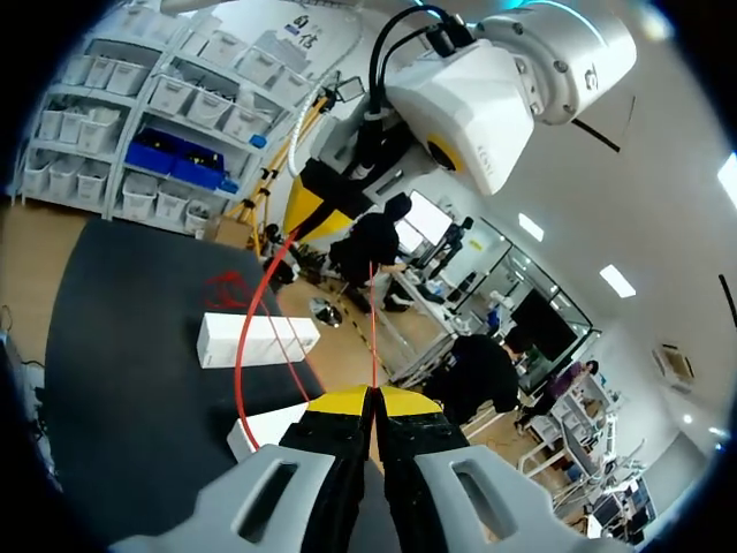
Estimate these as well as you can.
Q1. Estimate the camera's range to the surface at column 293, row 366.
A1. The surface at column 293, row 366 sits about 0.58 metres away.

Q2. Estimate the camera's range to the surface at column 369, row 281.
A2. The surface at column 369, row 281 sits about 2.11 metres away.

Q3. Estimate the camera's range to the surface at column 191, row 211.
A3. The surface at column 191, row 211 sits about 1.52 metres away.

Q4. Estimate the camera's range to the surface at column 336, row 282.
A4. The surface at column 336, row 282 sits about 3.04 metres away.

Q5. Estimate the camera's range to the surface at column 220, row 285.
A5. The surface at column 220, row 285 sits about 0.61 metres away.

Q6. Estimate the camera's range to the surface at column 419, row 300.
A6. The surface at column 419, row 300 sits about 2.03 metres away.

Q7. Quick one: depth of the surface at column 493, row 418?
A7. 1.49 metres or so.

